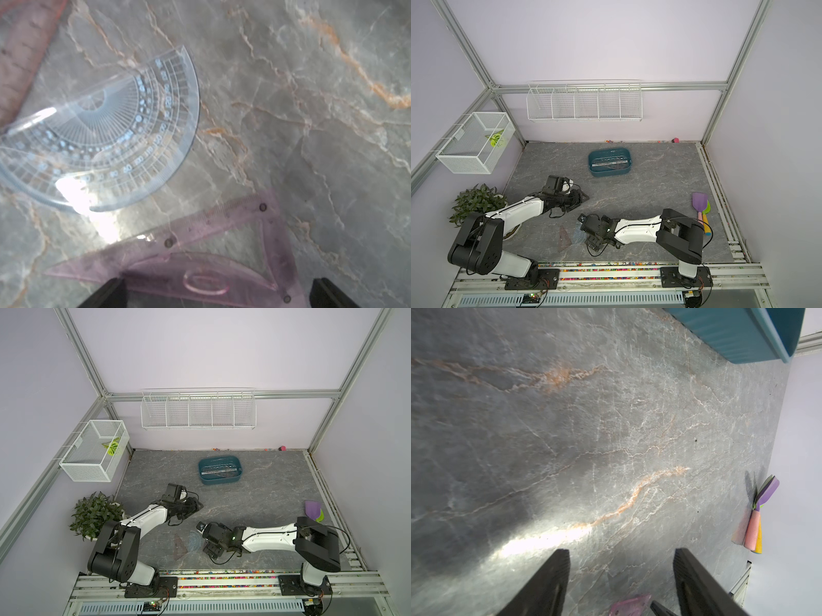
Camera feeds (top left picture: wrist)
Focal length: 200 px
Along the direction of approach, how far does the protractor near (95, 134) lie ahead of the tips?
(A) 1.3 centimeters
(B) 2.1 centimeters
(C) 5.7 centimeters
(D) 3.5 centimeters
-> D
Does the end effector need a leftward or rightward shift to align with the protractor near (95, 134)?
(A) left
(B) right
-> A
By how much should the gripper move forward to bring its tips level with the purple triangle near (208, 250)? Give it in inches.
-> 0.6 inches
